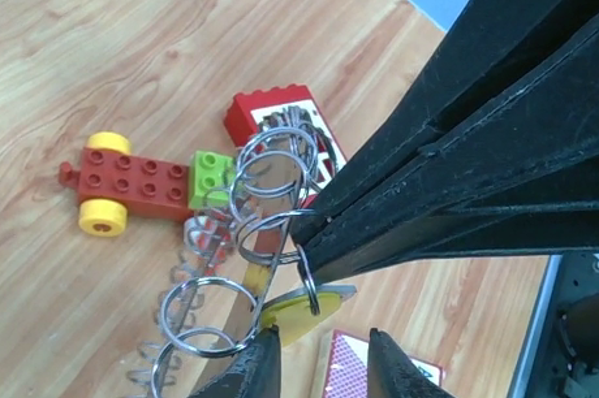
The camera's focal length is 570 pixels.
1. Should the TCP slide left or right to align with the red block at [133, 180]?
I'm going with left.
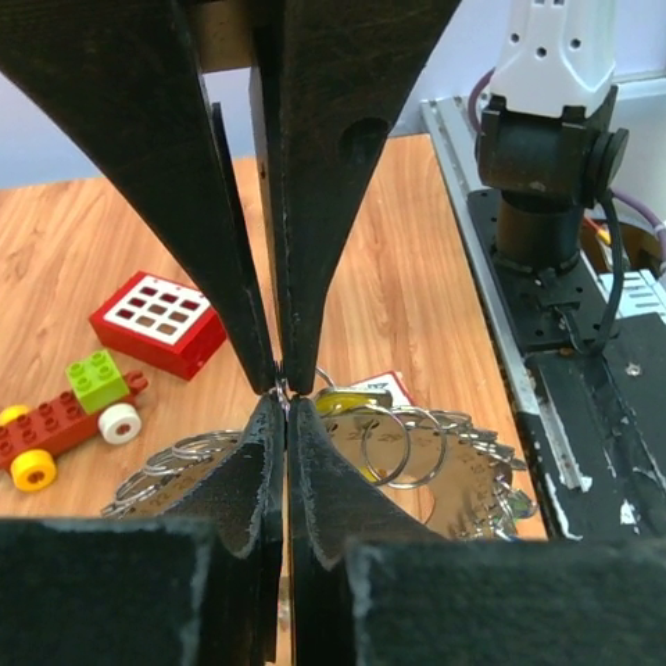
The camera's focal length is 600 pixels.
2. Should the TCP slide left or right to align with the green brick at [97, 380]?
I'm going with left.
